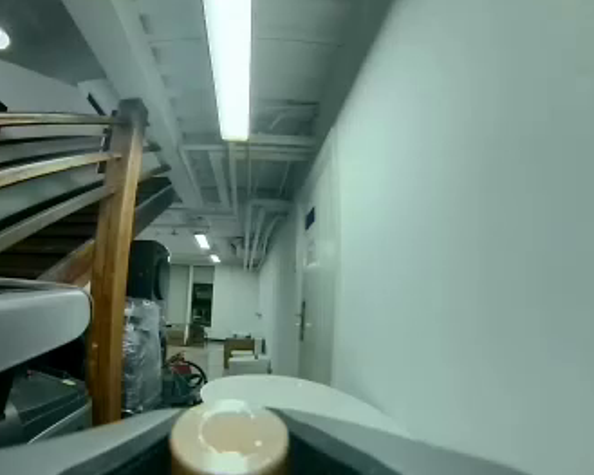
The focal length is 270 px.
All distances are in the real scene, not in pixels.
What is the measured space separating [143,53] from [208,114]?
508 mm

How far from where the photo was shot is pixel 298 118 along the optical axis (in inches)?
58.46

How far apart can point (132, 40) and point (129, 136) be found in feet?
1.185

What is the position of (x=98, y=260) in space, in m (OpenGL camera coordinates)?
(-0.699, -0.068, -0.801)

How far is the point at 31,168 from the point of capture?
0.441 m

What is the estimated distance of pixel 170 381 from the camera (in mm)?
1406

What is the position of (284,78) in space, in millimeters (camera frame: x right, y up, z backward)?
(-34, 742, -1218)

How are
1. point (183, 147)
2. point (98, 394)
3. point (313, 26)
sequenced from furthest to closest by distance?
1. point (183, 147)
2. point (313, 26)
3. point (98, 394)

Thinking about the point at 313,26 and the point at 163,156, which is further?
the point at 163,156

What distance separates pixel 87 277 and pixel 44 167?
17.57 inches

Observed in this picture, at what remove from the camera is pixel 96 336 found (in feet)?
2.404

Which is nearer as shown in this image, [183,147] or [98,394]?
[98,394]

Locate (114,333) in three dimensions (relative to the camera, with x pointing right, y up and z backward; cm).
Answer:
(-62.6, -32.7, -76.8)

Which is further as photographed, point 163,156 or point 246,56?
point 163,156

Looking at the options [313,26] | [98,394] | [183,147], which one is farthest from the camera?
[183,147]

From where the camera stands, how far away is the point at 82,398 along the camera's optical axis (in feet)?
1.610

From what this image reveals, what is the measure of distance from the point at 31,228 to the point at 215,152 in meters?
1.134

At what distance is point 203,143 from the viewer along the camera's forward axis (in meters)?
1.423

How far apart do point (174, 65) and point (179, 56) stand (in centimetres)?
5.6

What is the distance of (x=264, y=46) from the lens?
3.397ft

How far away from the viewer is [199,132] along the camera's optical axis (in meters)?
1.463

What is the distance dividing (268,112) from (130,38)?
2.618 ft

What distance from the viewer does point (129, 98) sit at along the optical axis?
0.968 meters
